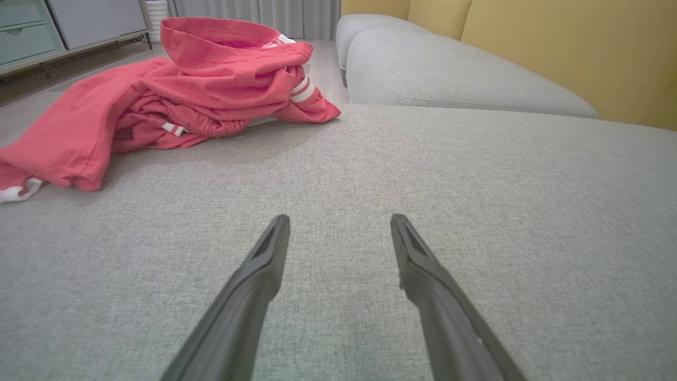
* **lens-to-point at (445, 220) distance:** 18.5 centimetres
* **the point at (101, 49)-the point at (312, 196) closer to camera:** The point at (312, 196)
* **measured distance the point at (101, 49) to the point at (445, 220):** 317.6 centimetres
* **more distant of the point at (486, 147) / the point at (286, 299):** The point at (486, 147)
* **less depth (the point at (624, 62) vs the point at (579, 286)):** The point at (579, 286)
* **true distance the point at (486, 147) to the point at (579, 286):** 16.2 centimetres
